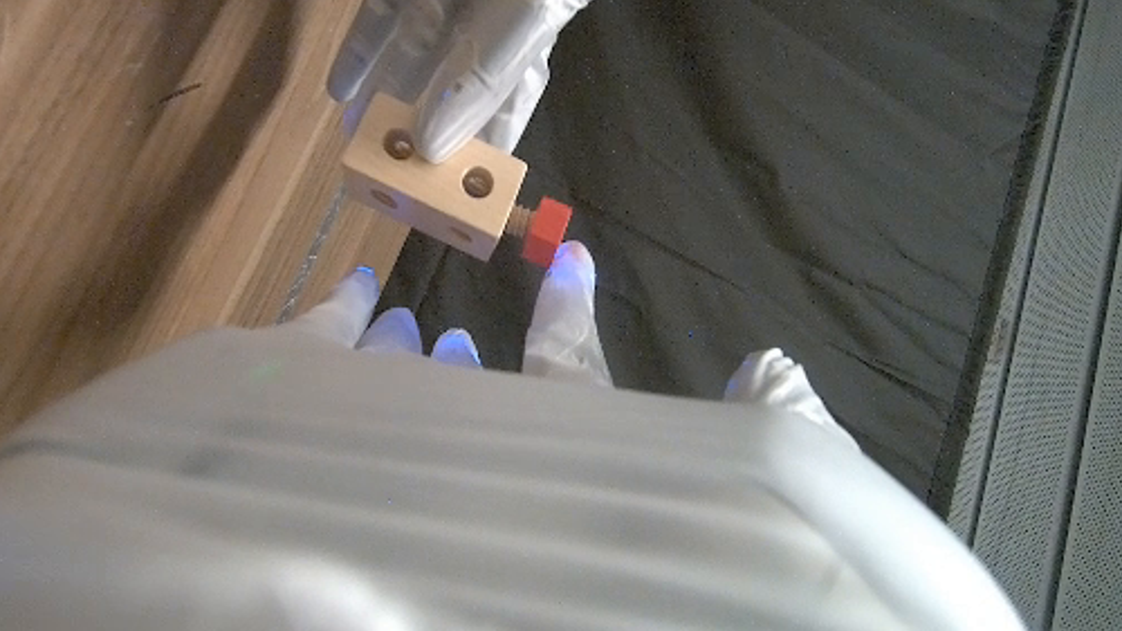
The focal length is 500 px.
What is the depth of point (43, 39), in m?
0.146
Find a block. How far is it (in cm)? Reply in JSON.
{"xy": [434, 178], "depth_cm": 17.4}
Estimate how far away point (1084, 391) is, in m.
1.169
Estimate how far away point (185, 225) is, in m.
0.236
